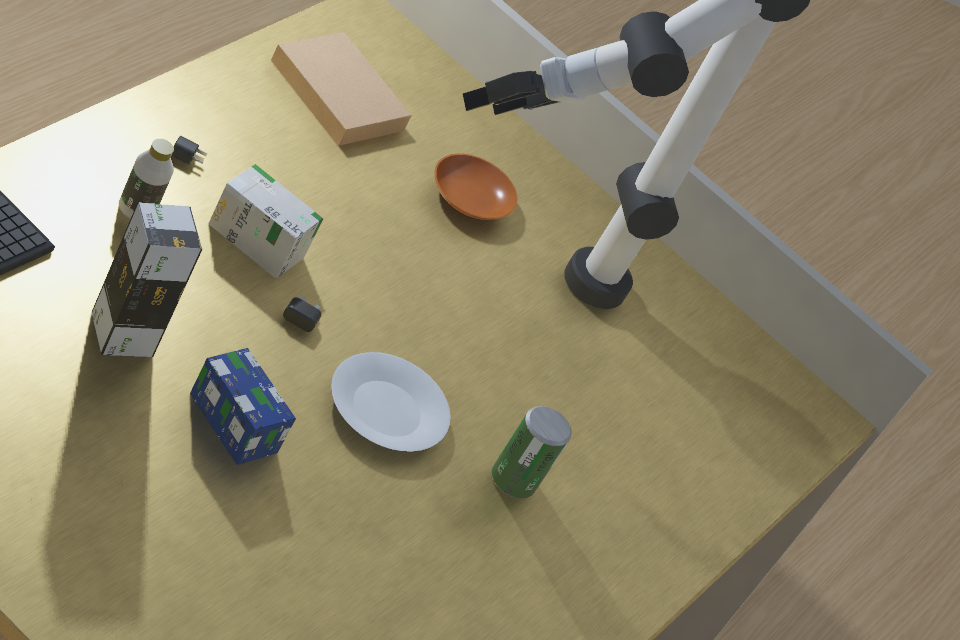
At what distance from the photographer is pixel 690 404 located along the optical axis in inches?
129.79

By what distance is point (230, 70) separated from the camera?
11.119ft

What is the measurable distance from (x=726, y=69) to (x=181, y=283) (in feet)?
2.604

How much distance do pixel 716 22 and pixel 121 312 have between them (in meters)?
0.850

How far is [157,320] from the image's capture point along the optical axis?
2.884 m

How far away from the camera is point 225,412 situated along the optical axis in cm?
286.7

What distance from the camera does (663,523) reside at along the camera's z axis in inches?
122.40

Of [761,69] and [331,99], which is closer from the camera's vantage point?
[331,99]

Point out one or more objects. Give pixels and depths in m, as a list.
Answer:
- bottle (148, 177): 3.041 m

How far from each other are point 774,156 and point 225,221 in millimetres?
2267

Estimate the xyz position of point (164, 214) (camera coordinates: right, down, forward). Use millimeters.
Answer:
(-391, -131, 2817)

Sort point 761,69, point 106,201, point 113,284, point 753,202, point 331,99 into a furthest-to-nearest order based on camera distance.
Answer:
point 761,69
point 753,202
point 331,99
point 106,201
point 113,284

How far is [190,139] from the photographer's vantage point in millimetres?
3250

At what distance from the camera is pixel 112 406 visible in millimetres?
2856

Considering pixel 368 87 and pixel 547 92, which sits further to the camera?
pixel 368 87

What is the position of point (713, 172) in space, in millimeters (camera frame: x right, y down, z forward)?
(514, -324, 5006)

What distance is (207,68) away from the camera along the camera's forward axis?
337.1 cm

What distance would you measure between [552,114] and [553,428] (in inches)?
29.56
